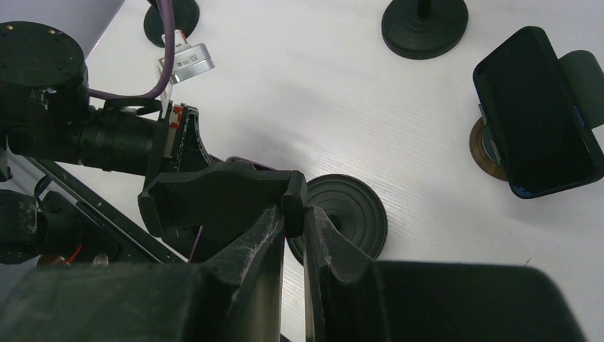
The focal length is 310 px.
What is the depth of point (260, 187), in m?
0.14
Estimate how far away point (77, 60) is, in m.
0.21
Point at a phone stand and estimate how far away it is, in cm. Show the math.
Pixel: (424, 24)
Endpoints: (382, 29), (464, 29)
Span in pixels = 464 - 382 = 82 px
Real span ~ 10.5 cm
Depth = focal length * real span / span in pixels = 310 * 10.5 / 82 = 39.7 cm
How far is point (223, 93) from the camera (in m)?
0.49
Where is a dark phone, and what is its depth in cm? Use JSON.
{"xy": [544, 139], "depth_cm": 26.3}
